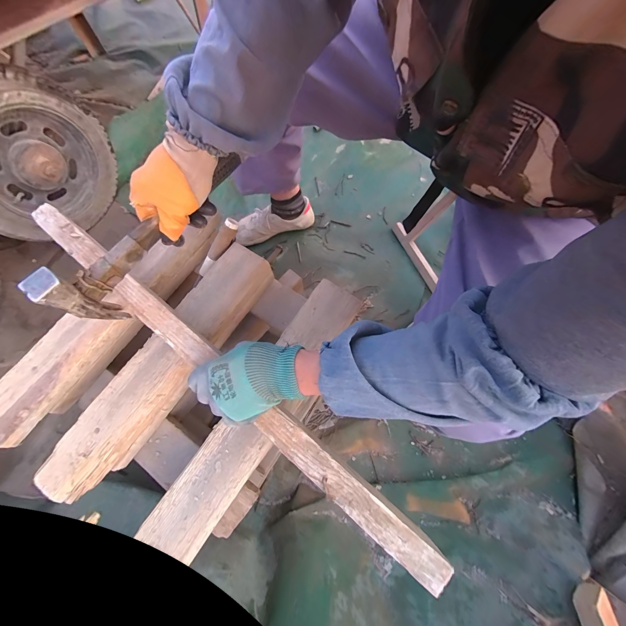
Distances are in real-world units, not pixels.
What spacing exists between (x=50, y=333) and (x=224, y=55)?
1.680ft

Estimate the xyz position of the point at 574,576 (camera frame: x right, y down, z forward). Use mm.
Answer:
(505, 509, 549)

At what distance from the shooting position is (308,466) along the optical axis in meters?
0.354

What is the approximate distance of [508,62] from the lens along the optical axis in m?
0.164

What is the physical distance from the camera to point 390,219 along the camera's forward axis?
0.857m

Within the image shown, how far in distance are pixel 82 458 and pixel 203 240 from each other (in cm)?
41.9

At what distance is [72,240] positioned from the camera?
45.2 centimetres

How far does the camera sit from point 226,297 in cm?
51.1

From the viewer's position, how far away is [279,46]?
0.975ft

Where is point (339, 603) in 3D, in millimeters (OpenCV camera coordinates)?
(47, 513, 501)

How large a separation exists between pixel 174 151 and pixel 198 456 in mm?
418

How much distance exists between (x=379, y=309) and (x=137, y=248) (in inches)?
23.27

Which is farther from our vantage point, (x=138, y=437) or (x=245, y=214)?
(x=245, y=214)

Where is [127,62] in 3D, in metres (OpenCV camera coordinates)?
(-0.690, -0.932, 1.059)

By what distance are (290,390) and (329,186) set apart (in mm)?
755

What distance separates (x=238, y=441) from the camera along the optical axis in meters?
0.440

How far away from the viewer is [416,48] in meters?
0.200

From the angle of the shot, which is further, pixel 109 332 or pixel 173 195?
pixel 109 332

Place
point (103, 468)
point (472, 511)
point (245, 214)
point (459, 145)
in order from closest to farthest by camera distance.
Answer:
point (459, 145)
point (103, 468)
point (472, 511)
point (245, 214)

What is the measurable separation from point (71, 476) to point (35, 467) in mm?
230

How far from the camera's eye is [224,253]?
542mm

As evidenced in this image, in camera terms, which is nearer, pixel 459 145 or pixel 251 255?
pixel 459 145

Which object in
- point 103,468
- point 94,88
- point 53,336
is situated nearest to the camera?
point 103,468
